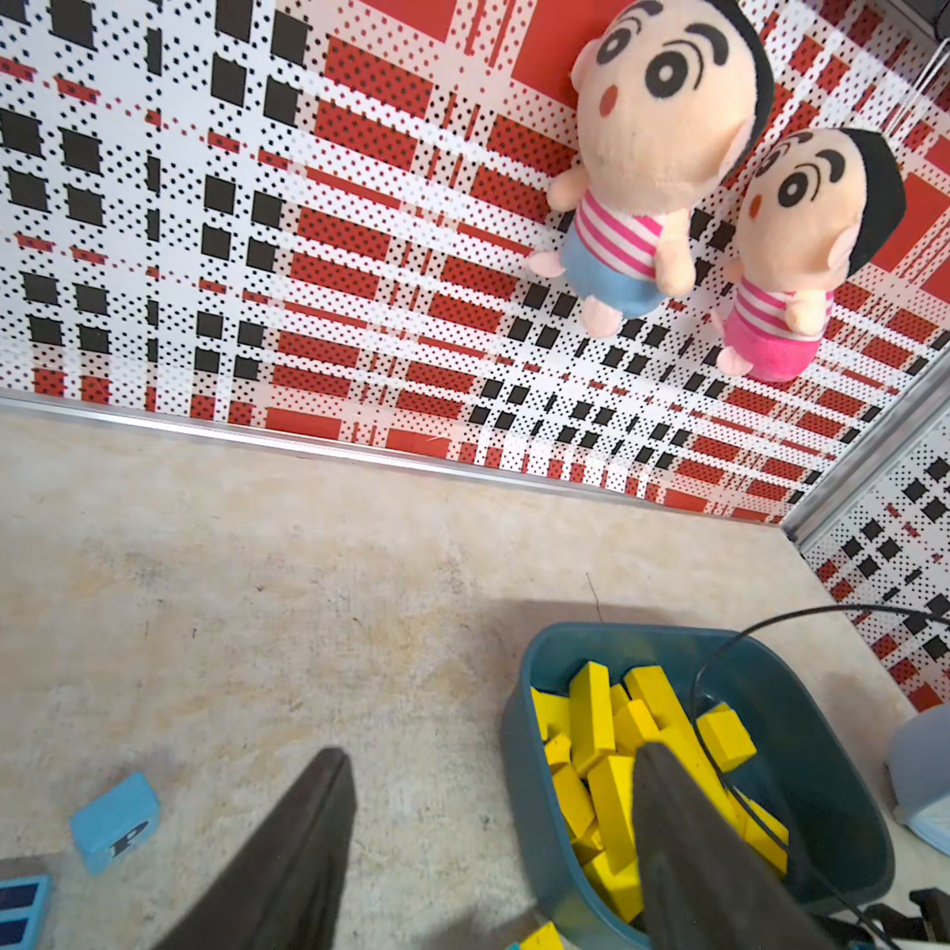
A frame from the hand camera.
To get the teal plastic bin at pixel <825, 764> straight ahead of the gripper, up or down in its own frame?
down

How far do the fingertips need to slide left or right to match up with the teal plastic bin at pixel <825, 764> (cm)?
right by 24.1

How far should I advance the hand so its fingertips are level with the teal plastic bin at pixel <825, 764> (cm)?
19.0

